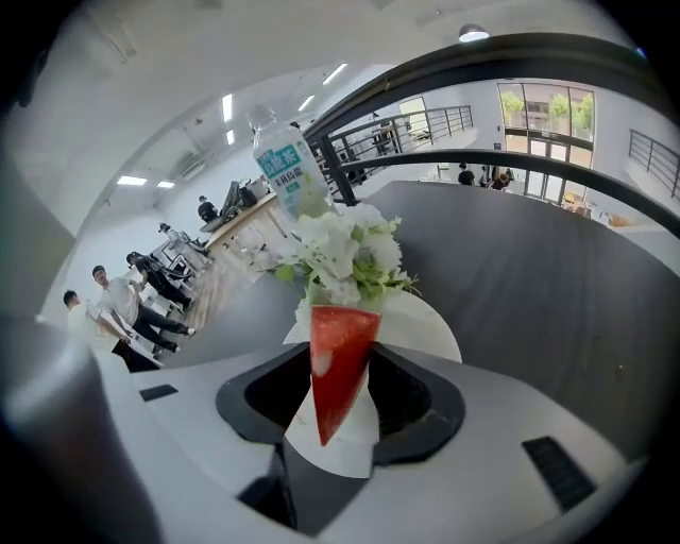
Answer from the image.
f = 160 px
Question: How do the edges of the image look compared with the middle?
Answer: The corners are dark and the view is strongly curved, as with a fisheye lens, while the middle is bright.

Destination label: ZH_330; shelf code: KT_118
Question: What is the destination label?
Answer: The destination label is ZH_330.

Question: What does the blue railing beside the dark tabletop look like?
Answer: The railing beside the dark tabletop is black, not blue.

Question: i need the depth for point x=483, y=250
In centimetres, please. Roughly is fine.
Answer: 13

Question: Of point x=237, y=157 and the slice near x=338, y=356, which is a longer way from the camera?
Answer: point x=237, y=157

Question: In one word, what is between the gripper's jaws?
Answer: Watermelon

